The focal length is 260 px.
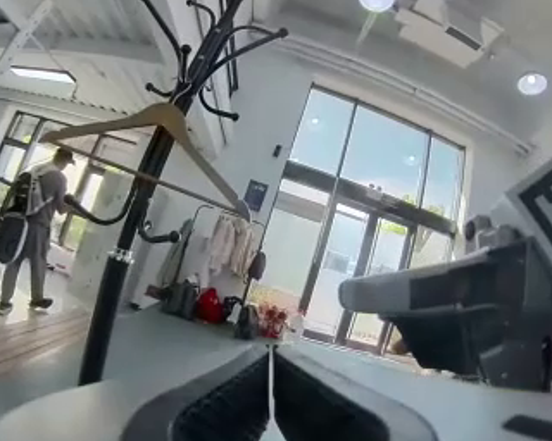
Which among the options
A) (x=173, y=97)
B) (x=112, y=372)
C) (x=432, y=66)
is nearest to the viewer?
(x=173, y=97)

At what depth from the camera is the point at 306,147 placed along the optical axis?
14.021ft

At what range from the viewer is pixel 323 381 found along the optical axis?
0.08 metres

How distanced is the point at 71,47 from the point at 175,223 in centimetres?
263.7

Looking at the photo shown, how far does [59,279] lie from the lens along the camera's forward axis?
317.9cm

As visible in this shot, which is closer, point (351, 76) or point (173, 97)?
point (173, 97)

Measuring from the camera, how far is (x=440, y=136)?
469.8 cm

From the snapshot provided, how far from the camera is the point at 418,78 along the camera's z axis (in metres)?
4.08

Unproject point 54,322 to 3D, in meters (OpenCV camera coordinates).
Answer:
(-2.081, 0.984, 1.915)

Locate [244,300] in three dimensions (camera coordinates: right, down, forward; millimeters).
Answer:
(-446, 1136, 3573)

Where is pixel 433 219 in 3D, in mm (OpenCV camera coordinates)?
(2968, -8, 4498)

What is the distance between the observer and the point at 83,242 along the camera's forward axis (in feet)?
10.27

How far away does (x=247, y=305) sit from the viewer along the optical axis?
343.5 centimetres

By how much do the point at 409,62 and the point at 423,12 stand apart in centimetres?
110.5

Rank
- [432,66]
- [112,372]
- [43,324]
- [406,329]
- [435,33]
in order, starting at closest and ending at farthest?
1. [406,329]
2. [112,372]
3. [43,324]
4. [435,33]
5. [432,66]

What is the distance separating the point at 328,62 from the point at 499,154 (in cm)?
411.3

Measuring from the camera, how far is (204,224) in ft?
11.88

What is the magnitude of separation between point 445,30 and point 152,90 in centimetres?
419.5

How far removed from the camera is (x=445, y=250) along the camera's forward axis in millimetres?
4539

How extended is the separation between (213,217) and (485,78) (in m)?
5.68

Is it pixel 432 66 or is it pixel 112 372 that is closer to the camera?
pixel 112 372

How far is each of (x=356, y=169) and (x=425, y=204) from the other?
1.52 meters

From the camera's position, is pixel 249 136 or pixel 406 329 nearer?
pixel 406 329
